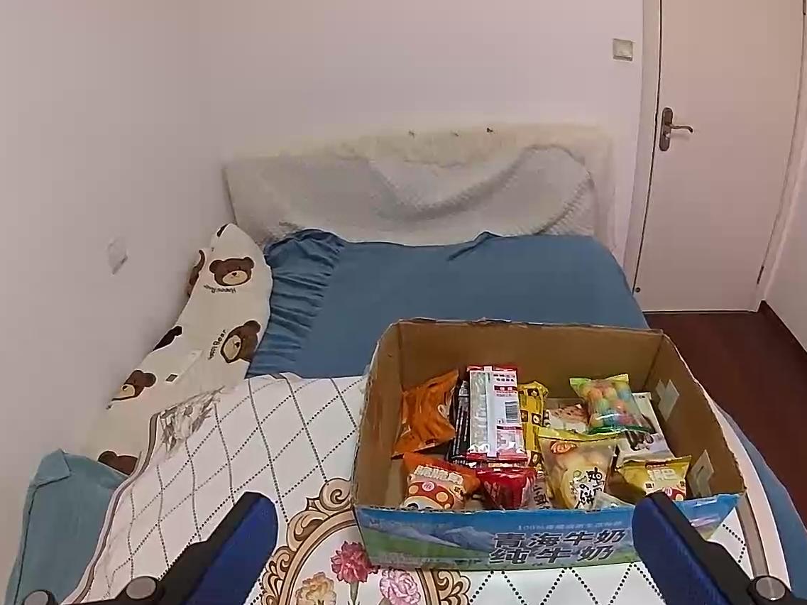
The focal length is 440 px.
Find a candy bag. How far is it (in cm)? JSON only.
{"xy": [435, 482], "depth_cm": 39.1}
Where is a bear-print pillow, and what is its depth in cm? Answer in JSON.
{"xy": [206, 351], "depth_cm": 114.5}
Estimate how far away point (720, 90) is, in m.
1.260
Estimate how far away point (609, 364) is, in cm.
51.4
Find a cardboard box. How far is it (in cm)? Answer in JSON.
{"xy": [415, 351], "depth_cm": 50.7}
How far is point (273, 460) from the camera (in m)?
0.478
